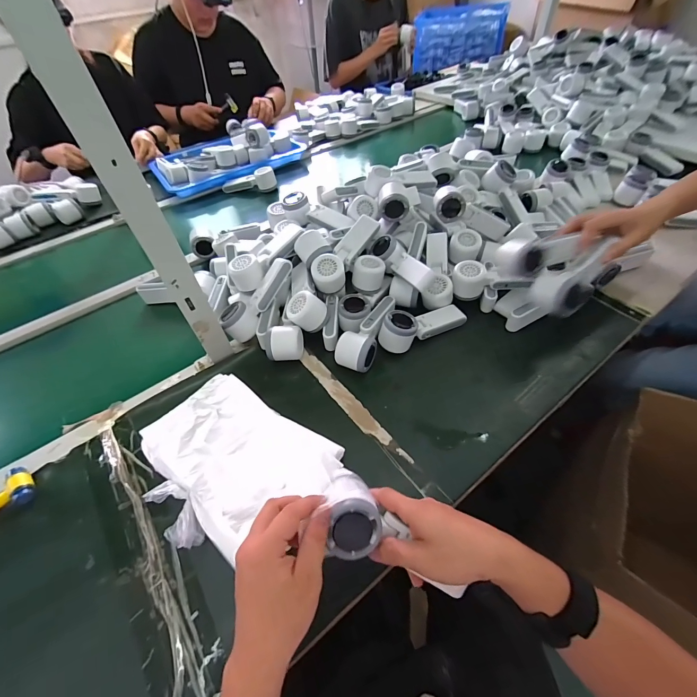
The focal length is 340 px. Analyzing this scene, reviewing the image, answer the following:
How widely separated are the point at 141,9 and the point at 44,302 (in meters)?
1.693

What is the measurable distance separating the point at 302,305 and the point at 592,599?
49.0cm

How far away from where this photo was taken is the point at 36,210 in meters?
0.955

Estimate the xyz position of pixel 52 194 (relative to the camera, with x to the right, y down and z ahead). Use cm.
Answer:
(-88.2, -45.7, 101.8)

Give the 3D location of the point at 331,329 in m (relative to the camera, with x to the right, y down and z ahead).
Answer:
(-0.030, -0.032, 0.588)

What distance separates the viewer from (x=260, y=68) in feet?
4.946

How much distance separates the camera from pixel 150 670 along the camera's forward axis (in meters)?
0.352

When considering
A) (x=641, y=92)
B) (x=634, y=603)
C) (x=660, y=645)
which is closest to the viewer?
(x=660, y=645)

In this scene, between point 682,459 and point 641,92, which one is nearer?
point 682,459

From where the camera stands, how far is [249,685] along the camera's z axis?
0.806ft

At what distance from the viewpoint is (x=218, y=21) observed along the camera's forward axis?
1378 millimetres

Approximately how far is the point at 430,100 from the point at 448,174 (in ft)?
3.052

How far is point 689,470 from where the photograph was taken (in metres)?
0.809

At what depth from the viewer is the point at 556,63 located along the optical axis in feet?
4.113

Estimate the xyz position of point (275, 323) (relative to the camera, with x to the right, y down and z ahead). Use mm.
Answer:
(-135, -47, 632)

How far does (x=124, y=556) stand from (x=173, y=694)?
158mm

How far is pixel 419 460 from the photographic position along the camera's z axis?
47.5 centimetres

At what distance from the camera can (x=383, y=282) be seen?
663 mm

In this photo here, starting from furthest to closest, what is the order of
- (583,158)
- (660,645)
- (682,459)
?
(583,158)
(682,459)
(660,645)

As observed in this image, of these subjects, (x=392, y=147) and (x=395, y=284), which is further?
(x=392, y=147)

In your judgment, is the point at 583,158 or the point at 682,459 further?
the point at 583,158

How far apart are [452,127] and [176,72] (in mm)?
1143

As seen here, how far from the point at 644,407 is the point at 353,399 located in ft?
2.383
